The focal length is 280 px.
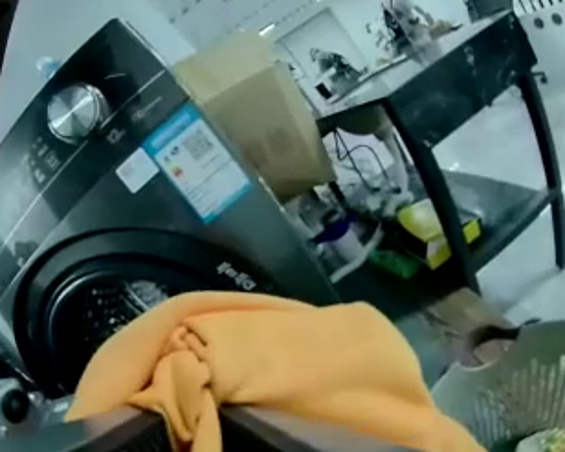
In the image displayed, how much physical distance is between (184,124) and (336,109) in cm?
70.7

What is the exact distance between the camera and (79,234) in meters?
0.269

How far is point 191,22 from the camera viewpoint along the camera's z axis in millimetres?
3473

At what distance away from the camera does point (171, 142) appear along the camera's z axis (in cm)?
26.9

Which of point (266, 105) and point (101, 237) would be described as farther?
point (266, 105)

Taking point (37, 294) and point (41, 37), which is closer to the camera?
point (37, 294)

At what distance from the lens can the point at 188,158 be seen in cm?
27.5

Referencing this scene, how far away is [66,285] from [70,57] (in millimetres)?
291

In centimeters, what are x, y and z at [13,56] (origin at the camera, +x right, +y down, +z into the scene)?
(-142.3, -107.0, 100.8)

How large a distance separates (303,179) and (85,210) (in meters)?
0.791

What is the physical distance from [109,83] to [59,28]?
64.28 inches

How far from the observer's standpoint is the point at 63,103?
0.732 feet

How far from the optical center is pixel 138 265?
304 millimetres

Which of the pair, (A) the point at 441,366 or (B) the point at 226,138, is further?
(A) the point at 441,366

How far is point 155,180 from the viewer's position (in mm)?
270

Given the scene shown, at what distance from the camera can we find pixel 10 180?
9.31 inches

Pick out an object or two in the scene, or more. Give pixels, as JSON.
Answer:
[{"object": "orange cloth", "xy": [182, 419]}]

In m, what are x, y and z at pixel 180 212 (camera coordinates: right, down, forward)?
(-0.107, -0.017, 0.282)
